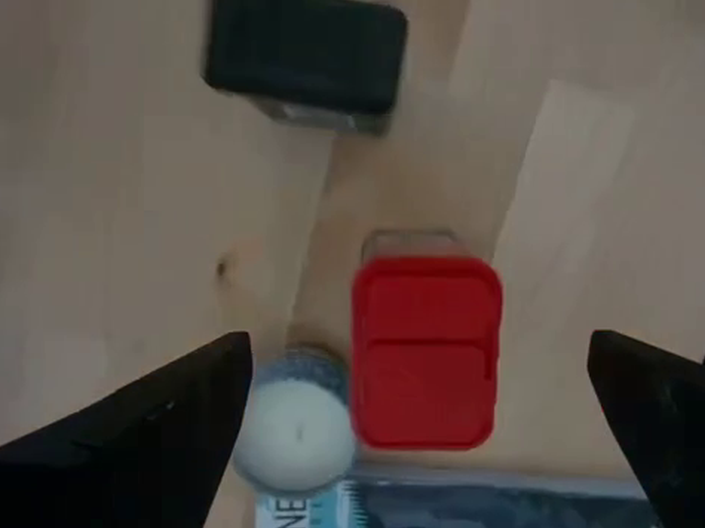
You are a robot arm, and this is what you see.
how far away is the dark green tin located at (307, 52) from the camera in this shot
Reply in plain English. 0.136 m from the camera.
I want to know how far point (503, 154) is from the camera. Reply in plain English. I'd say 0.217 m.
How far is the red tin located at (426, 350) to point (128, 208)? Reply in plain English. About 0.161 m, straight-line.
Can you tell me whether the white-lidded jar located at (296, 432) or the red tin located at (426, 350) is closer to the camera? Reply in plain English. The red tin is closer.
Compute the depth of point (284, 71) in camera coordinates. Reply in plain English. It's 0.138 m away.
